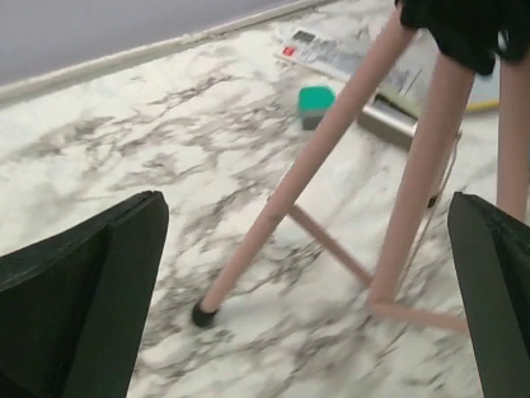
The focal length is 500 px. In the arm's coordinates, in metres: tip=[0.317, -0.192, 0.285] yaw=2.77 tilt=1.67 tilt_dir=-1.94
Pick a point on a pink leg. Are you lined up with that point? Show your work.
Pink leg: at (394, 38)
Going straight down, the gripper lands: below the picture
Offset right in the picture ≈ 0.033 m
Offset up in the picture ≈ 0.083 m
Picture right, in the arm's axes = (cos(yaw), sin(yaw)) = (cos(2.77), sin(2.77)) = (-0.932, 0.363)
Picture up, in the arm's axes = (-sin(yaw), cos(yaw)) = (-0.363, -0.932)
Move = offset right × picture right + offset up × picture up = 0.033 × (-0.932, 0.363) + 0.083 × (-0.363, -0.932) = (-0.061, -0.065) m
Goal = tip + move = (0.317, -0.192) + (-0.061, -0.065) = (0.256, -0.257) m
Distance to move = √((-0.061)² + (-0.065)²) = 0.089 m
Lined up (within 0.02 m)? 0.089 ≥ 0.02, so no
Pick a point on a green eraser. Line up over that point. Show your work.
Green eraser: at (315, 98)
Going straight down, the gripper lands: below the picture
Offset right in the picture ≈ 0.004 m
Offset up in the picture ≈ 0.339 m
Picture right, in the arm's axes = (cos(yaw), sin(yaw)) = (cos(2.77), sin(2.77)) = (-0.932, 0.363)
Picture up, in the arm's axes = (-sin(yaw), cos(yaw)) = (-0.363, -0.932)
Move = offset right × picture right + offset up × picture up = 0.004 × (-0.932, 0.363) + 0.339 × (-0.363, -0.932) = (-0.127, -0.314) m
Goal = tip + move = (0.317, -0.192) + (-0.127, -0.314) = (0.190, -0.506) m
Distance to move = √((-0.127)² + (-0.314)²) = 0.339 m
Lined up before moving (within 0.02 m)? 0.339 ≥ 0.02, so no
